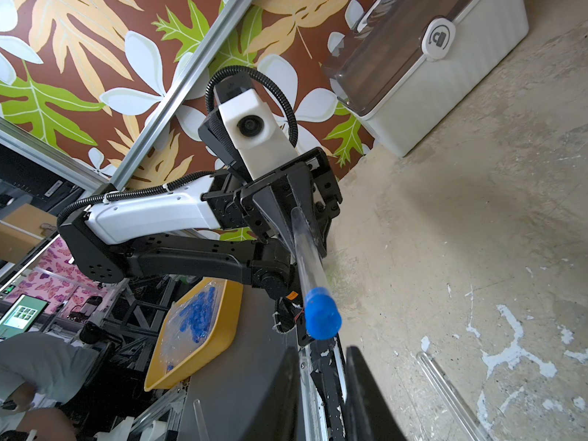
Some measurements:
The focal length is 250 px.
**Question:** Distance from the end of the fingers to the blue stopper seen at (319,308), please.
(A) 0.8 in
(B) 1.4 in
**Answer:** A

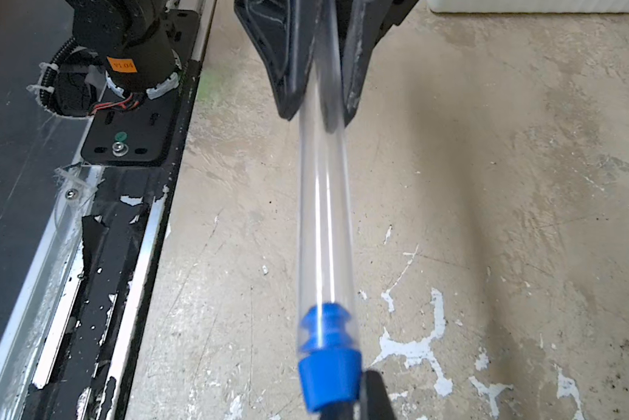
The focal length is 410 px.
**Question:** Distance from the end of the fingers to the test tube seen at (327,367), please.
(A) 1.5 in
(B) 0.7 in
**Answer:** B

